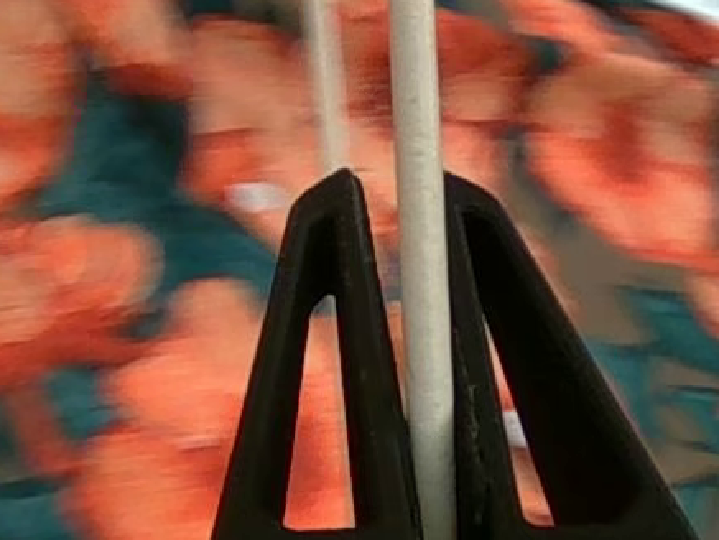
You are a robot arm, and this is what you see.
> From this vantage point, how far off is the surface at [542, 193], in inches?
Roughly 15.1 in.
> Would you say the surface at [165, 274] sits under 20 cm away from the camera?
nope
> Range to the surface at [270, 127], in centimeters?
The camera is 33.9 cm from the surface at [270, 127].
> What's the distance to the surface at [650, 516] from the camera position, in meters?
0.083 m from the camera.
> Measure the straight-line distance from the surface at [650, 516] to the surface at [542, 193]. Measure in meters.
Estimated: 0.306 m.
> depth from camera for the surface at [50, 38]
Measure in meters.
0.309 m or so.
